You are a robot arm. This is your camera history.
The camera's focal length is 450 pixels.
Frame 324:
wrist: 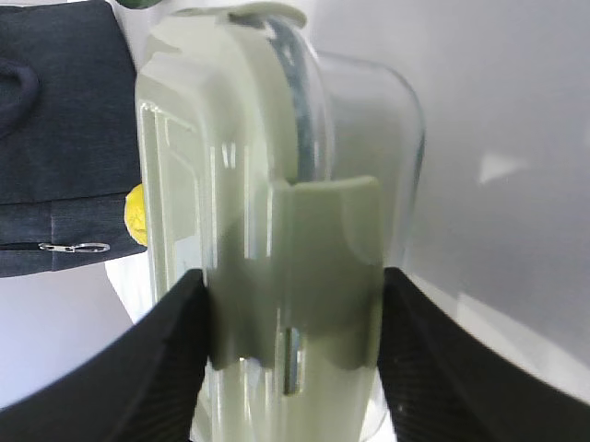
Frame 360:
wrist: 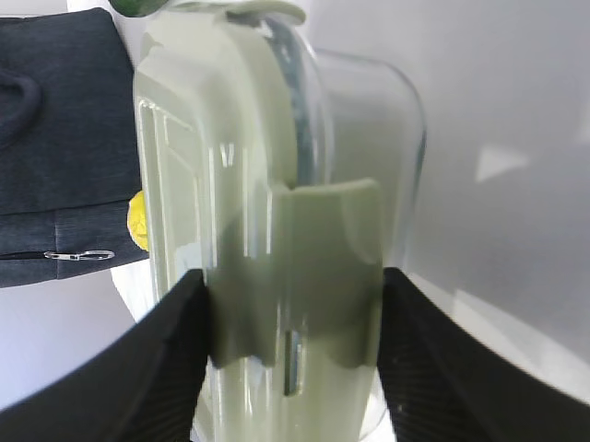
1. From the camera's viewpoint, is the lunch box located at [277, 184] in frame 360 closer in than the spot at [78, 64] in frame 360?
yes
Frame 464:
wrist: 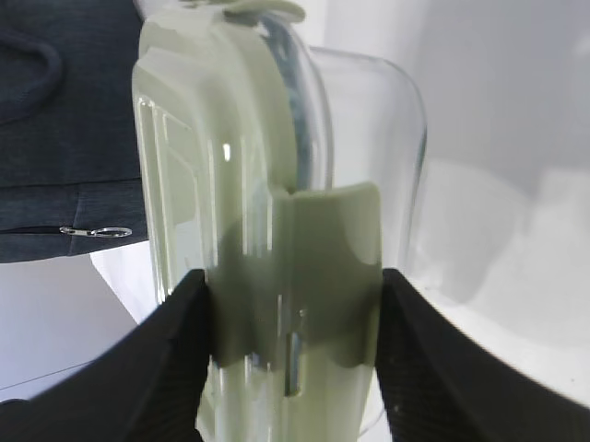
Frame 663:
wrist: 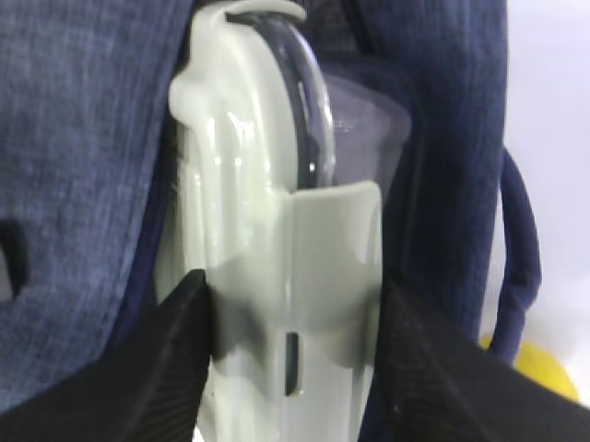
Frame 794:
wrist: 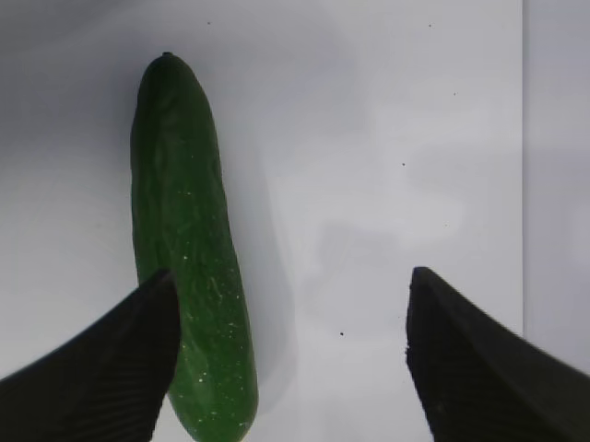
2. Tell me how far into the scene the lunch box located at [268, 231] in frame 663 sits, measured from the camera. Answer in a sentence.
The depth is 3.5 inches.
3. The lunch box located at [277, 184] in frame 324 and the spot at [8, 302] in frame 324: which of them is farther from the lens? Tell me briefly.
The spot at [8, 302] in frame 324, I'd say.
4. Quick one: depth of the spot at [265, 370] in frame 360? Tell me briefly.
About 4.0 inches.
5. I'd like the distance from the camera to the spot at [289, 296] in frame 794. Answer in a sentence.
The spot at [289, 296] in frame 794 sits about 9.1 inches away.
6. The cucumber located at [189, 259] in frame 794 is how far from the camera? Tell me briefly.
Roughly 6.6 inches.
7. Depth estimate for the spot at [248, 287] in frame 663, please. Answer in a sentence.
That's 3.8 inches.
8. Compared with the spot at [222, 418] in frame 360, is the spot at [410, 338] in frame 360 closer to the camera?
yes
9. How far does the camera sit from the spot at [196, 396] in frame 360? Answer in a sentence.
The spot at [196, 396] in frame 360 sits about 4.1 inches away.
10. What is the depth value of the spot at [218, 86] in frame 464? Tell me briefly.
3.8 inches or so.
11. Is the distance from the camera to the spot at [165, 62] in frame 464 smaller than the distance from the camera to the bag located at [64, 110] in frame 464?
yes
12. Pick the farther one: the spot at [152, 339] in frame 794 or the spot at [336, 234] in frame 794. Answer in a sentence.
The spot at [336, 234] in frame 794 sits farther back.
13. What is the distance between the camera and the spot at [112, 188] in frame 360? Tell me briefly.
Depth: 13.8 inches.
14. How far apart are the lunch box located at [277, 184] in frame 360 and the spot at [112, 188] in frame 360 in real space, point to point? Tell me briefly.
Roughly 11.8 inches in a straight line.
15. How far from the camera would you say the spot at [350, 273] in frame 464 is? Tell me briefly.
Close to 3.8 inches.
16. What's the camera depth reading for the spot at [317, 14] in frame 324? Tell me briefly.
6.3 inches.
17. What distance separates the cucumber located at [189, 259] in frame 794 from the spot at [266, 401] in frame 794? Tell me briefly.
Around 4.1 inches, point to point.
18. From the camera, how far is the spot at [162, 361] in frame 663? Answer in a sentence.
The spot at [162, 361] in frame 663 sits about 3.0 inches away.
